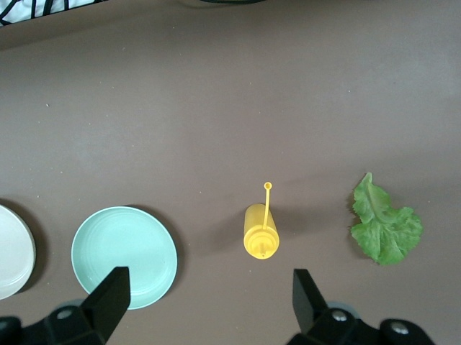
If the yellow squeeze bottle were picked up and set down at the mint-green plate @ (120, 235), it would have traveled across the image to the left.
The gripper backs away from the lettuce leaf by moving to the left.
